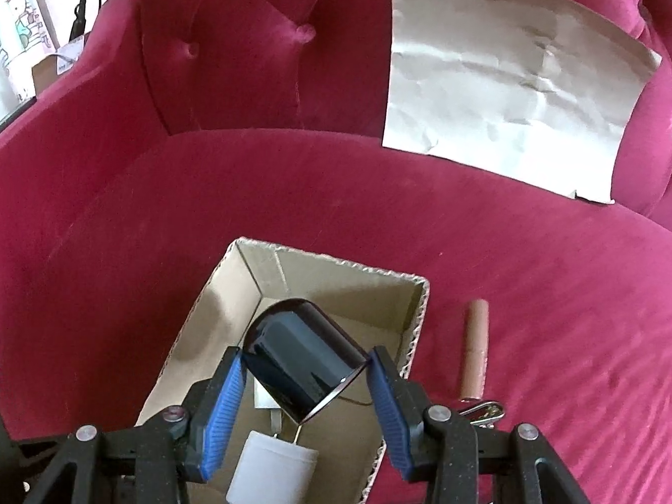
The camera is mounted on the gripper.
<question>Can you tell me which is farther away, the black cylinder seen at (301, 363) or the metal clip seen at (482, 413)? Reply in plain English.</question>
<answer>Between the black cylinder seen at (301, 363) and the metal clip seen at (482, 413), the greater distance from the camera belongs to the metal clip.</answer>
<question>Which one's nearer, the large white charger seen at (270, 476) or the tufted backrest seen at (238, 24)? Reply in plain English.</question>
<answer>Measured from the camera, the closer of the large white charger seen at (270, 476) and the tufted backrest seen at (238, 24) is the large white charger.</answer>
<question>depth from camera for the brown tube seen at (475, 353)
[centimetres] Roughly is fine. Reply in plain English.</question>
<answer>The camera's distance to the brown tube seen at (475, 353) comes out to 18 cm.</answer>
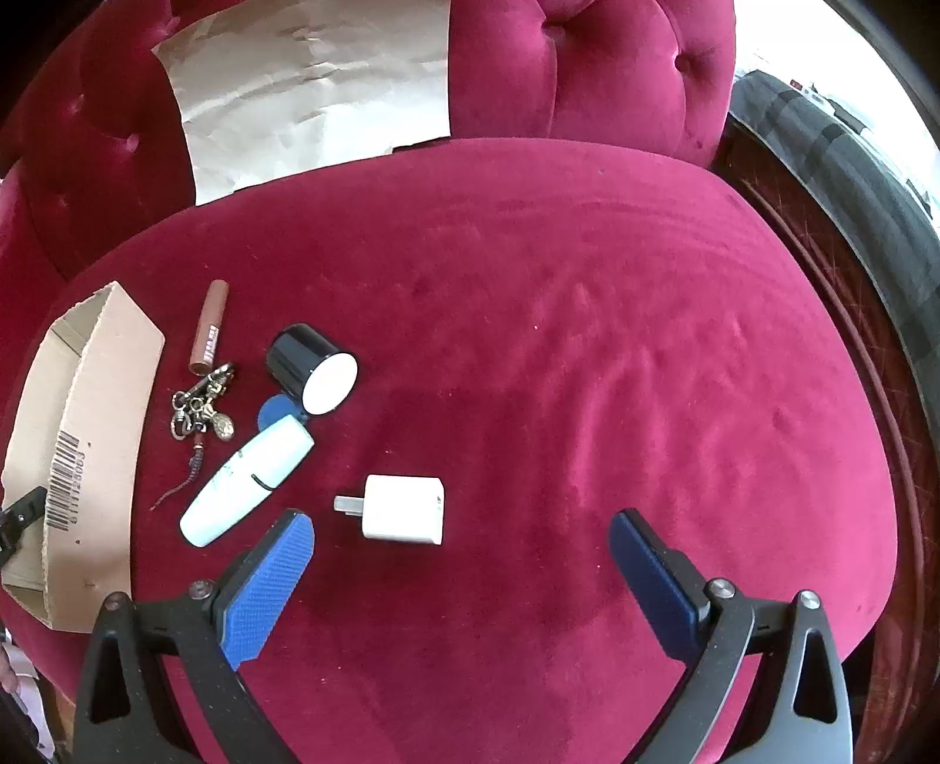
<question>Can you tell me which is farther away, the seat seen at (559, 353) or the small white charger seen at (406, 509)? Reply in plain English.</question>
<answer>Between the seat seen at (559, 353) and the small white charger seen at (406, 509), the greater distance from the camera belongs to the seat.</answer>
